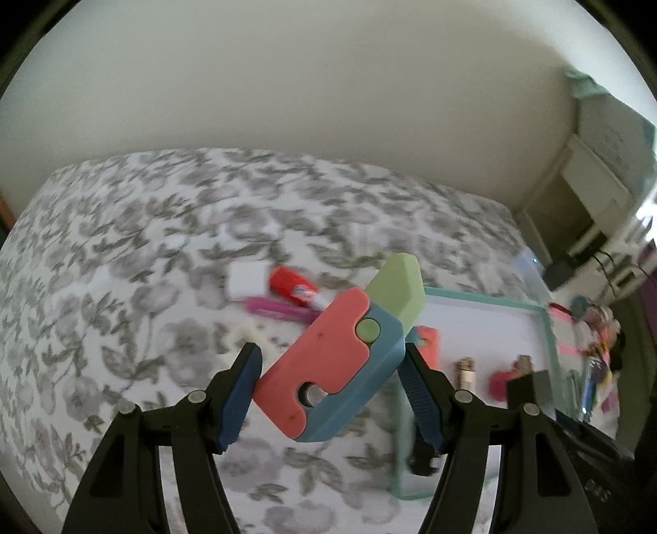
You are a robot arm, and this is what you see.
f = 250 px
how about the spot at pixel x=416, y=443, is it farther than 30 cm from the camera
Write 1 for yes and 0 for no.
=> 0
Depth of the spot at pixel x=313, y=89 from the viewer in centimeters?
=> 35.6
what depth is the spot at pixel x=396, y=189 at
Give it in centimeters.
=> 41.9
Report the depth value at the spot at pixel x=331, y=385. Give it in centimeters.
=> 9.7
